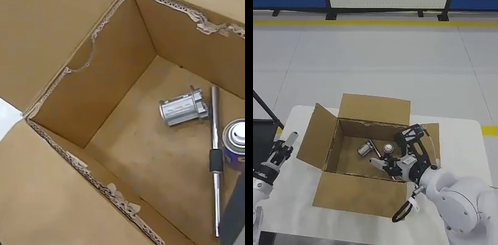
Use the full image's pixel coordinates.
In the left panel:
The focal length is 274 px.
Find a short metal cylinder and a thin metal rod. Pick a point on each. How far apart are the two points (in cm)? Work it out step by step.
Short metal cylinder: at (180, 109), depth: about 41.6 cm
Thin metal rod: at (214, 147), depth: about 40.6 cm
Difference in the image plane: about 7.6 cm
Depth difference = 41.6 - 40.6 = 1.0 cm
Distance = sqrt(difference in the image plane^2 + depth difference^2) = sqrt(7.6^2 + 1.0^2) = 7.7 cm
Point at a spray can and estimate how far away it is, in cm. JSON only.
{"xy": [240, 145], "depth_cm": 32.0}
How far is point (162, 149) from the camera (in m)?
0.45
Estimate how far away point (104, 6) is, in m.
0.37
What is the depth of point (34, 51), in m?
0.35
